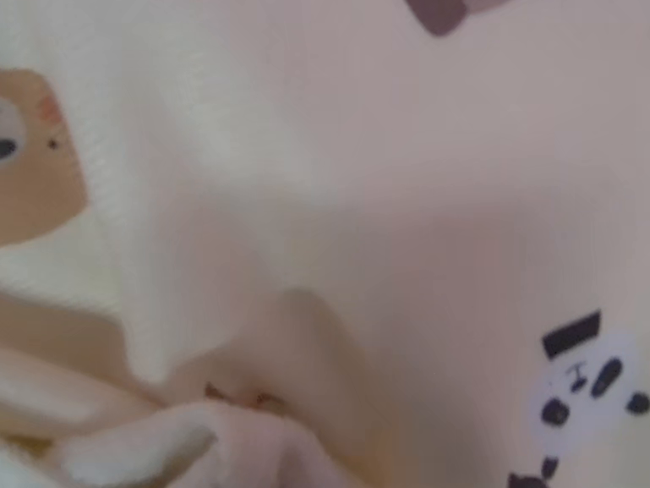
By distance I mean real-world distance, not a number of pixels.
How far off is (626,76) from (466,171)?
0.033 meters

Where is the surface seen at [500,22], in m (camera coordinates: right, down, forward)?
(0.029, -0.034, 0.087)

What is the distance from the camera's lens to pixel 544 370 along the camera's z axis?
0.096 meters

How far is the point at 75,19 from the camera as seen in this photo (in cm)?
8.4

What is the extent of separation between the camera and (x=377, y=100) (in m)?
0.088

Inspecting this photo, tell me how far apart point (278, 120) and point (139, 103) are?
20 mm

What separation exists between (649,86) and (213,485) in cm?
9.2

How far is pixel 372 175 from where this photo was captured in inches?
3.51

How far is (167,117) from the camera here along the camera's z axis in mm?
87

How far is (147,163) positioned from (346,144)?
0.030 metres

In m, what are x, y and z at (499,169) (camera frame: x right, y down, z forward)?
(0.029, -0.012, 0.090)

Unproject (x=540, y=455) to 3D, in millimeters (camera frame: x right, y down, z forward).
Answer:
(39, 35, 100)

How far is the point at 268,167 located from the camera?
9.0 cm

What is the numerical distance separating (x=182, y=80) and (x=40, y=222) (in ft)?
0.092

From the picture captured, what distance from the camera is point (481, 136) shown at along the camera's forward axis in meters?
0.089

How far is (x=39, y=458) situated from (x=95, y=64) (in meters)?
0.055

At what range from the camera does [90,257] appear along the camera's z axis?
0.091 m

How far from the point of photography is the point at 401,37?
87 mm
